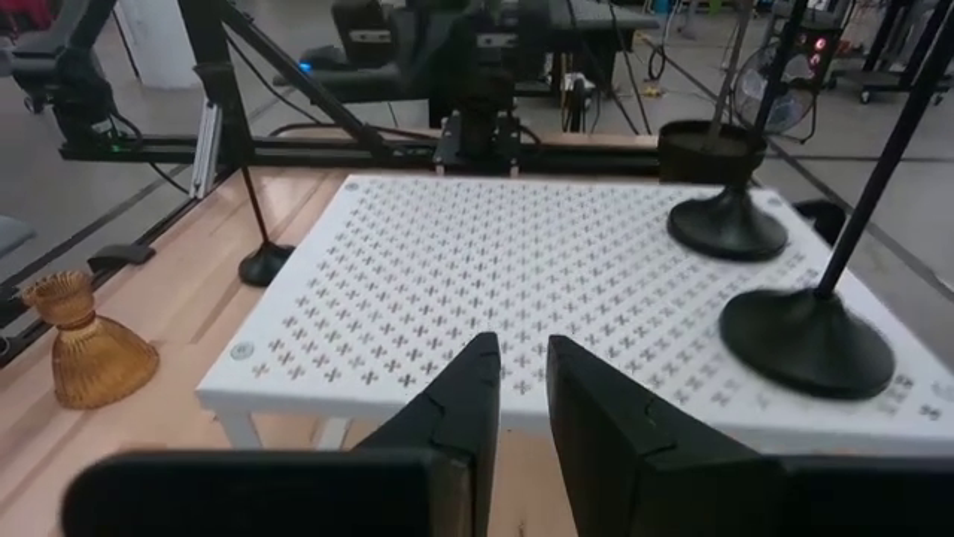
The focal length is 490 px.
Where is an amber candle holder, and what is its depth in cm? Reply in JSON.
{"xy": [105, 358], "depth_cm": 35.5}
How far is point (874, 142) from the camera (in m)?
2.946
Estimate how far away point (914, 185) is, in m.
2.463
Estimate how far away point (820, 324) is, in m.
0.203
